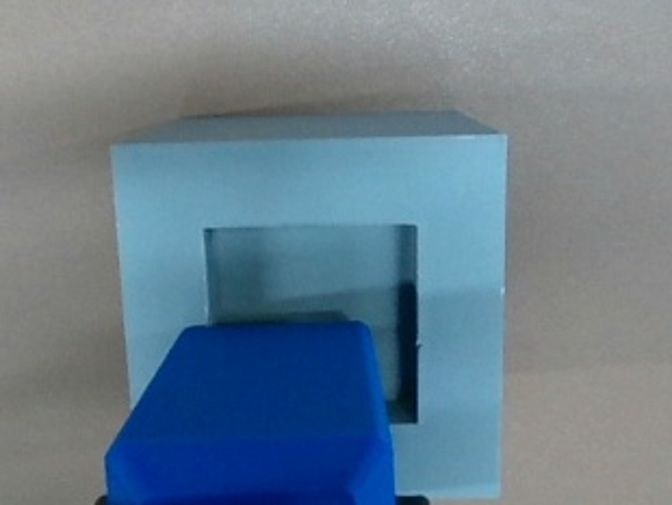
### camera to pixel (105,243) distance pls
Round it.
It's roughly 28 centimeters from the lens.

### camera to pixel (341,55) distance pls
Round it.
It's roughly 26 centimeters from the lens.

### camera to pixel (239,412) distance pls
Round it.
It's roughly 15 centimeters from the lens.

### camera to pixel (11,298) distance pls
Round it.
It's roughly 28 centimeters from the lens.

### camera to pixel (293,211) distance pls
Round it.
It's roughly 19 centimeters from the lens.

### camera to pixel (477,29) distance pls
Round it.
It's roughly 26 centimeters from the lens.

